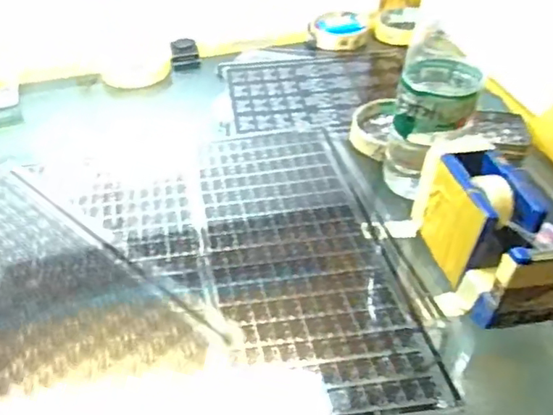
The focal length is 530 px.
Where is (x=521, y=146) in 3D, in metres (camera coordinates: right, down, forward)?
(0.242, -0.060, 0.589)

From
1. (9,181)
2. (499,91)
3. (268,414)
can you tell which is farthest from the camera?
(499,91)

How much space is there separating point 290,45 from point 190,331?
541 mm

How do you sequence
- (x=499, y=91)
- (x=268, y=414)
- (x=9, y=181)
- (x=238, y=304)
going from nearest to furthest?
1. (x=268, y=414)
2. (x=238, y=304)
3. (x=9, y=181)
4. (x=499, y=91)

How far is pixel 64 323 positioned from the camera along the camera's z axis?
400mm

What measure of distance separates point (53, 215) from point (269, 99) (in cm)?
30.6

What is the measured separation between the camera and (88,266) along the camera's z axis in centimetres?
44.8

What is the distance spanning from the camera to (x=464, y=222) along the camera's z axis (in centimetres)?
42.2

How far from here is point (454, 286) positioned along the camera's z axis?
44.0 cm

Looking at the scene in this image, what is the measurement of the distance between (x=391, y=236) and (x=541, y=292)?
12.9cm

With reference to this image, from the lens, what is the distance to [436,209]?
46.1 centimetres

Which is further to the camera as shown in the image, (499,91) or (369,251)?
(499,91)

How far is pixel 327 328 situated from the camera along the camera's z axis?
414mm

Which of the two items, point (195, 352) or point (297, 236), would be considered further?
point (297, 236)

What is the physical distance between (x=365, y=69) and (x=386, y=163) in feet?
0.76

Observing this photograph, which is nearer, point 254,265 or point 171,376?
point 171,376

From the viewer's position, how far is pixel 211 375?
0.38m

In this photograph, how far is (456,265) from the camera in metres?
0.44

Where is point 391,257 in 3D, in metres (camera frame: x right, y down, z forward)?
(0.095, 0.044, 0.474)

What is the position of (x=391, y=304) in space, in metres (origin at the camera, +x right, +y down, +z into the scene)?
(0.088, 0.077, 0.434)

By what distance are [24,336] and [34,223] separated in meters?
0.14

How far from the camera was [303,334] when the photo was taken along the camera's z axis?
1.342 ft

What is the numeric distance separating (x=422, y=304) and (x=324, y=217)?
122mm
